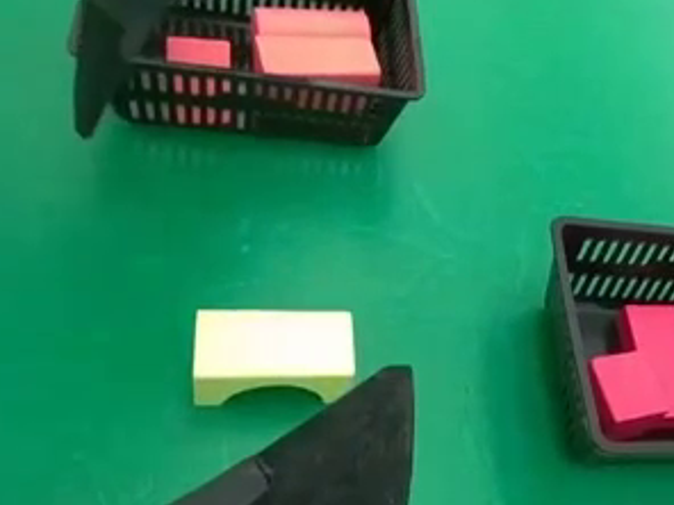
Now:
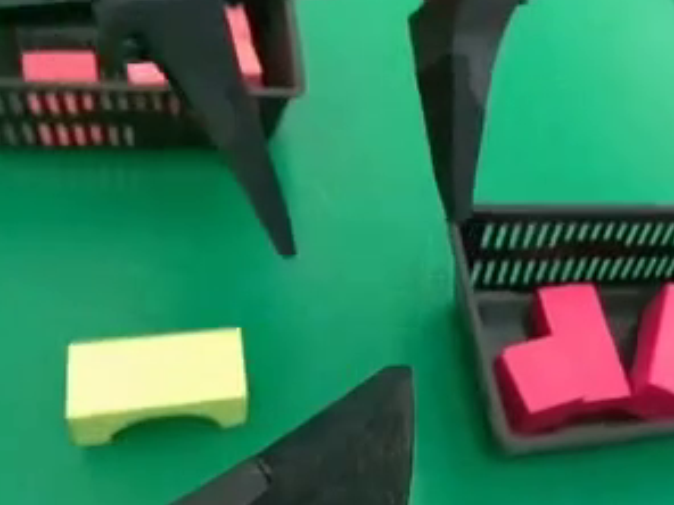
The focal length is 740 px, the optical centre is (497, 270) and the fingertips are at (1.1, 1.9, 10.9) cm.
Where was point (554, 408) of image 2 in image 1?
[637, 420]
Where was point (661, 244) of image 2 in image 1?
out of view
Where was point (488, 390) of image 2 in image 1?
[582, 395]
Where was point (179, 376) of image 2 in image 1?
[293, 350]
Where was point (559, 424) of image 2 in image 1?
[640, 436]
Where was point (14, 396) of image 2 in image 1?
[140, 353]
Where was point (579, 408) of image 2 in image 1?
[659, 422]
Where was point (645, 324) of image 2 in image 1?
out of view
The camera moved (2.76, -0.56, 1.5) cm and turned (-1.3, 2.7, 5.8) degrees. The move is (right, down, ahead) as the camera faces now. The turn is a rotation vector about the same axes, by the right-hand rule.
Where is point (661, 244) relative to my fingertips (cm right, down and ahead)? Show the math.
Match in image 1: out of view, so can't triangulate
Estimated depth ~ 36.0 cm
Right of the camera = (x - centre x) * depth / focal length = (661 - 497) * 36.0 / 740 = 8.0 cm
Down from the camera = (y - centre y) * depth / focal length = (244 - 270) * 36.0 / 740 = -1.3 cm
Offset = (right, down, depth) - fingertips = (8.0, -1.3, 36.0) - (1.1, 1.9, 10.9) = (6.9, -3.2, 25.1) cm
If I closed now, would that point be between the fingertips? no
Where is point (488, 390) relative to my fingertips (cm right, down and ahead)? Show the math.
Match in image 1: (582, 395)
Lens distortion: small
Corrected for the turn = (582, 395) rotated by (1.3, -2.7, -5.8) degrees = (558, 370)
Parallax in x = 558 - 488 = 70 px
Pixels from centre = 558 - 497 = 61 px
Depth = (focal length * move right - pixels from centre * move ahead) / parallax = (740 * 2.76 - 61 * 1.5) / 70 = (2042.4 - 91.5) / 70 = 1950.9 / 70 = 27.9 cm
Right of the camera = (x - centre x) * depth / focal length = (488 - 497) * 27.9 / 740 = -0.3 cm
Down from the camera = (y - centre y) * depth / focal length = (390 - 270) * 27.9 / 740 = 4.5 cm
Offset = (right, down, depth) - fingertips = (-0.3, 4.5, 27.9) - (1.1, 1.9, 10.9) = (-1.4, 2.6, 17.0) cm
If I closed now, would that point be between the fingertips? no
